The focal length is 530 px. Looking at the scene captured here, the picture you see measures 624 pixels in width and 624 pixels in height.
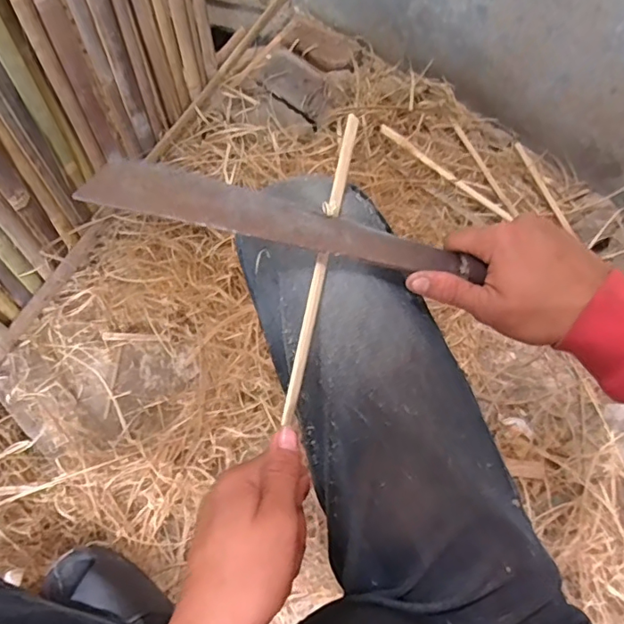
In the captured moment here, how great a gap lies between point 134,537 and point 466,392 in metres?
0.544

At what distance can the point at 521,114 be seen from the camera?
1.108 metres

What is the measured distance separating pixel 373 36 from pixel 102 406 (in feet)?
3.334

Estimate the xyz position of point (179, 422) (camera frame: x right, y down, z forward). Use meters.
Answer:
(-0.196, 0.164, 0.786)

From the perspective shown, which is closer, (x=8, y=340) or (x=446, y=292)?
(x=446, y=292)

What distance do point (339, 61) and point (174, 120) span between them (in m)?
0.423

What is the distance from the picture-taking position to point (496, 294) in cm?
38.0

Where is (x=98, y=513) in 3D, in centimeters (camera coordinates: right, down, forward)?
(-30.2, 28.4, 75.0)

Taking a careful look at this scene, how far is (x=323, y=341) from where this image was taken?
39.4 centimetres

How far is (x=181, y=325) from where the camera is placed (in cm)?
87.0

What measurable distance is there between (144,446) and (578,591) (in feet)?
2.058

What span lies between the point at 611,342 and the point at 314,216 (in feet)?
0.726

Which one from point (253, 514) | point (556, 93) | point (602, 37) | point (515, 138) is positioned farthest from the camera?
point (515, 138)

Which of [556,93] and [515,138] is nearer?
[556,93]

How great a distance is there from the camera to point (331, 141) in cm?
109.4

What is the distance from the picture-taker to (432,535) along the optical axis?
1.228 feet

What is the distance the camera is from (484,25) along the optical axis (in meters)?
1.046

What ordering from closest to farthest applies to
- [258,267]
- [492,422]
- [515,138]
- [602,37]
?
1. [258,267]
2. [492,422]
3. [602,37]
4. [515,138]

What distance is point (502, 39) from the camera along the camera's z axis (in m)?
1.038

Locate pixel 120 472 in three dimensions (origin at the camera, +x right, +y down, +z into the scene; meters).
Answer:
(-0.273, 0.230, 0.759)

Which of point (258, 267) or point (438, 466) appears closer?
point (438, 466)

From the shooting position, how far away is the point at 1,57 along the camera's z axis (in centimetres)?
64.4

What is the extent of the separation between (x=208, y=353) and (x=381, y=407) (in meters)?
0.499
